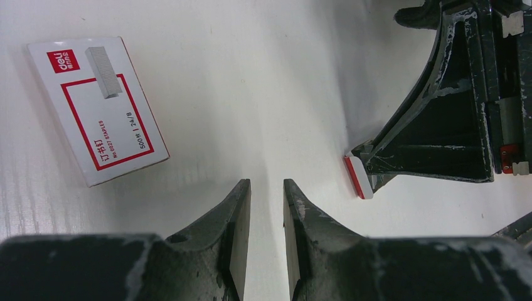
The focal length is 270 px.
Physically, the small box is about 6.8 cm in length.
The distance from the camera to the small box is 12.8 cm.
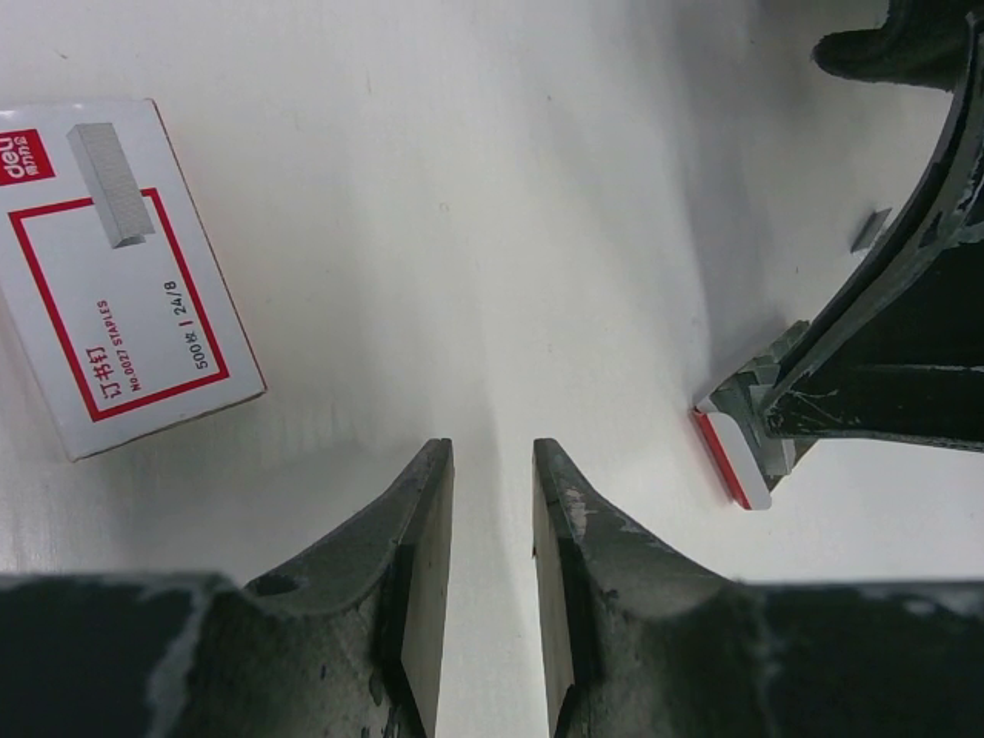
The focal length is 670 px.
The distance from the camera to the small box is 13.0 cm.
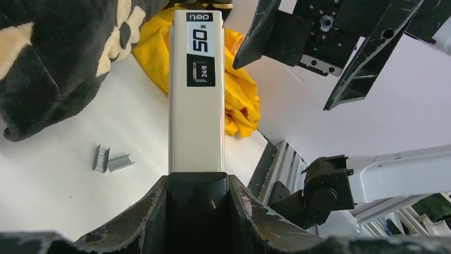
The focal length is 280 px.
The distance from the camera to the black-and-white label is 13.0 cm.
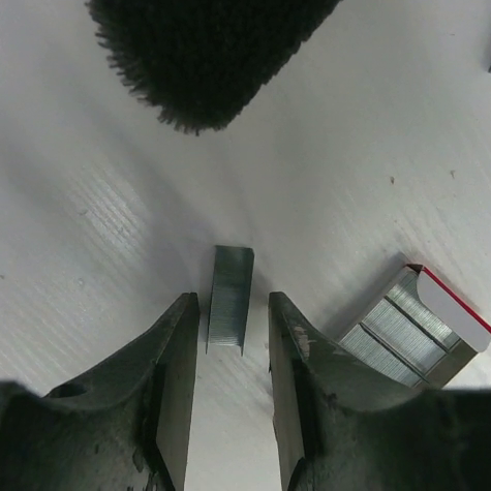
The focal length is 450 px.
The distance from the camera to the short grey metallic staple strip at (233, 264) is 14.9 cm.
